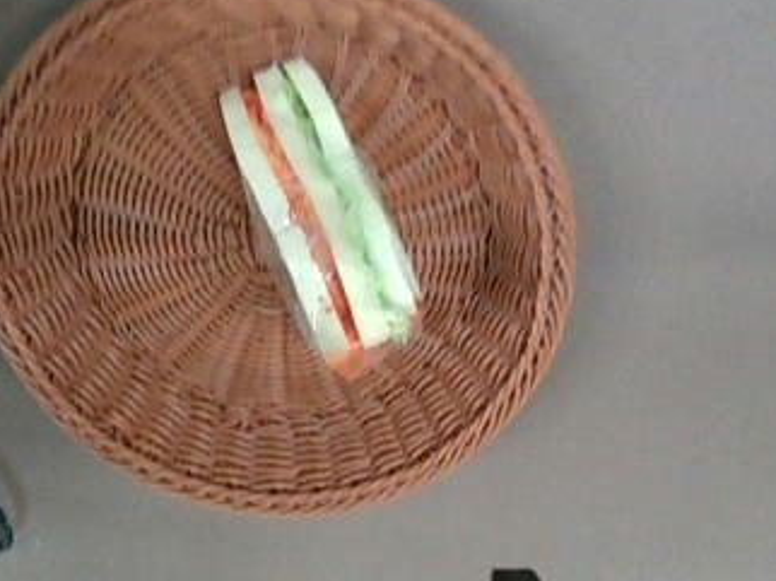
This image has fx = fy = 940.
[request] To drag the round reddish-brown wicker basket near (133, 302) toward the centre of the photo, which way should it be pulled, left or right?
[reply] Right.
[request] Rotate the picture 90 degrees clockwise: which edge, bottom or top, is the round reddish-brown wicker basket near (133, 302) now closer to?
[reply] Top.
